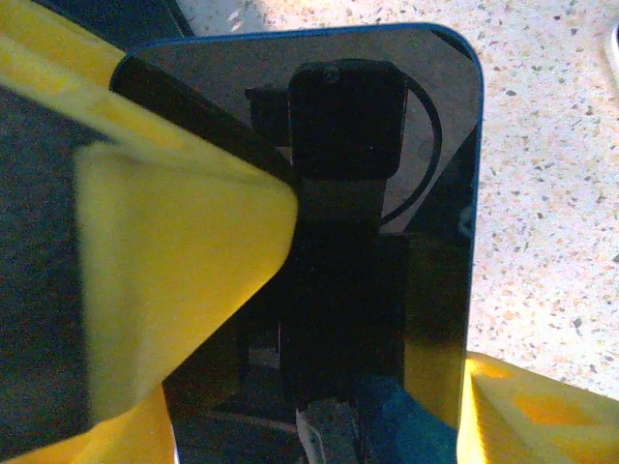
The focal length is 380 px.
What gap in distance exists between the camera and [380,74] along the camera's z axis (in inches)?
2.67

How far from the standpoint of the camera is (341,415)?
0.285ft

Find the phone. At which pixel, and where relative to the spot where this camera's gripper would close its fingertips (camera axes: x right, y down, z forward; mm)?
(426, 116), offset (20, -57, -23)

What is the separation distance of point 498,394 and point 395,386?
2.2cm

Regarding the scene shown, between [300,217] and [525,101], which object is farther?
[525,101]

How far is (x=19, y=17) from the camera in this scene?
65 millimetres

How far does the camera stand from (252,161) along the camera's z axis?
7.4 centimetres

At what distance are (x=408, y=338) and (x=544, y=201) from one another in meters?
0.115

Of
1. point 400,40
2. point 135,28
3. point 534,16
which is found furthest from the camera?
point 135,28

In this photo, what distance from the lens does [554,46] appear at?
0.151 metres

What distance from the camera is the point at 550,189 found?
0.516ft

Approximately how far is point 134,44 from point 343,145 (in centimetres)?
16.9

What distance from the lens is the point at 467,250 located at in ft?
0.252

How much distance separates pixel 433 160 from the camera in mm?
72

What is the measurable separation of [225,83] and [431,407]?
82mm

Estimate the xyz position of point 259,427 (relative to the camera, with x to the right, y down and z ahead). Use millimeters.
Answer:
(-12, 45, 88)

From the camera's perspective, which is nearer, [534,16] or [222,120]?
[222,120]

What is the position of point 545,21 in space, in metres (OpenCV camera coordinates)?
(0.094, -0.086, 0.151)
